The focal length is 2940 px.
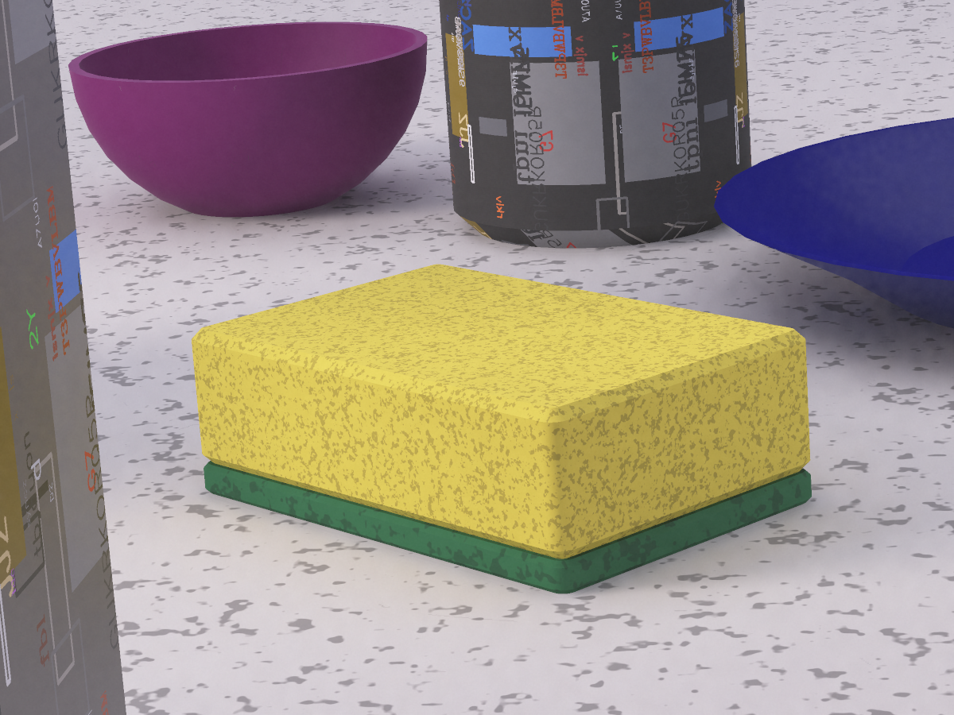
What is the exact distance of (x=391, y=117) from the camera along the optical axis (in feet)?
2.67

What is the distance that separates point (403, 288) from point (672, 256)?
170mm

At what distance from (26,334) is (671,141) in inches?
16.48

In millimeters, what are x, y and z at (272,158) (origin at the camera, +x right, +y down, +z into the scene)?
(-56, -54, 798)

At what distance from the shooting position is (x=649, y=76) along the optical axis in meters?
0.74

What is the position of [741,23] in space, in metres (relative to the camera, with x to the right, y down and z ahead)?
(0.069, -0.087, 0.765)

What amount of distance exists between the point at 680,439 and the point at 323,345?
0.07 m

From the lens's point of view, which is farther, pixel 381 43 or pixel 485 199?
pixel 381 43

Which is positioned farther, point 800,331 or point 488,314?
point 800,331

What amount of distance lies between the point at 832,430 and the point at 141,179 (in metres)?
0.29

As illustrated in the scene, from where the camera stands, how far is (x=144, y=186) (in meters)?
0.82

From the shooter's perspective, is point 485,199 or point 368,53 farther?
point 368,53

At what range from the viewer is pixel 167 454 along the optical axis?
60.2 cm

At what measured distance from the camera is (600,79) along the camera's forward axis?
74.0cm

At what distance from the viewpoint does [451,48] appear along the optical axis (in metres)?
0.76

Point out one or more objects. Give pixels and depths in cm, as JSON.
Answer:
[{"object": "sponge", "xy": [506, 422], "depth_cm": 50.2}]

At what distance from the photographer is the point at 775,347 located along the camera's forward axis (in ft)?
1.74

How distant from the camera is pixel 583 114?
74.3cm
